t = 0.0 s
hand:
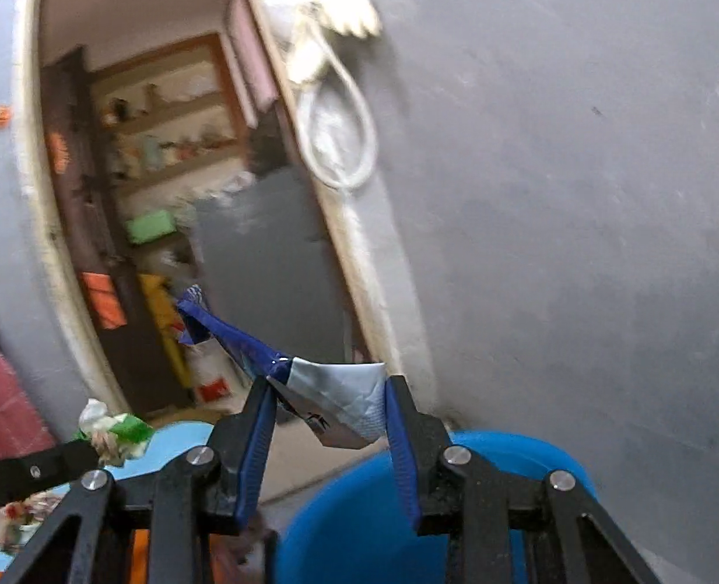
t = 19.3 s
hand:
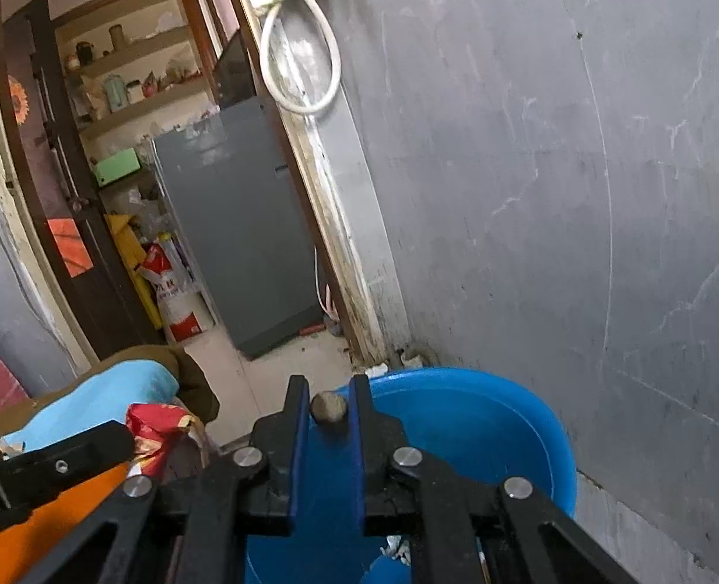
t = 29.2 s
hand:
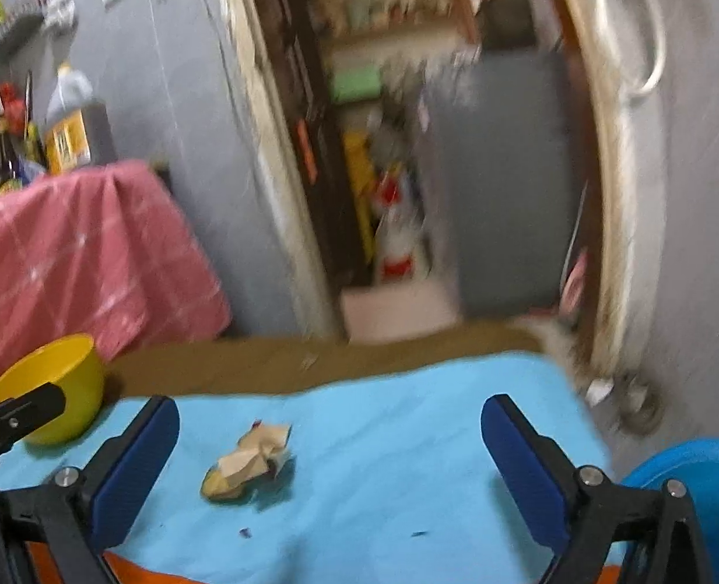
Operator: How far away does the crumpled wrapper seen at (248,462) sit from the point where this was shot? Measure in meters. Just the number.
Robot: 0.16
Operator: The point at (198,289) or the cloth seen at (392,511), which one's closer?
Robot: cloth seen at (392,511)
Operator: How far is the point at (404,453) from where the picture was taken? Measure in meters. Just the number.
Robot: 0.17
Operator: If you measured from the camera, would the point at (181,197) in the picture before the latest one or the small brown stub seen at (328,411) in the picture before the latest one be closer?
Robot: small brown stub seen at (328,411) in the picture before the latest one
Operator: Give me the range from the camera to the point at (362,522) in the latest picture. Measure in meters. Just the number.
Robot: 0.14
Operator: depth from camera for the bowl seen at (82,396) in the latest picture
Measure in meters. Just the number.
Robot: 0.23
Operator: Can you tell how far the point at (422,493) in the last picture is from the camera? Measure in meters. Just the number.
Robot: 0.14
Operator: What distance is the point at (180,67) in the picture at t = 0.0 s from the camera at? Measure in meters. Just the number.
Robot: 1.74
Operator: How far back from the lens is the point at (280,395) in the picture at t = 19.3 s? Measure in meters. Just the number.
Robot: 1.06
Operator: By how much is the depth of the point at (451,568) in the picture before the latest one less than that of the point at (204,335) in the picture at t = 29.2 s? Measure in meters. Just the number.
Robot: 0.61
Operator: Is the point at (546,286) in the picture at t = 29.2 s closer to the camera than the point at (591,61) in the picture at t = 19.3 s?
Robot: nope
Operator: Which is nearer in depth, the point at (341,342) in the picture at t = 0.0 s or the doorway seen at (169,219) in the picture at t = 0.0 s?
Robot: point at (341,342) in the picture at t = 0.0 s
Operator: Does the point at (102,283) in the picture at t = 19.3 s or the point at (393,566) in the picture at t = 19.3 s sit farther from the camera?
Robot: point at (102,283) in the picture at t = 19.3 s
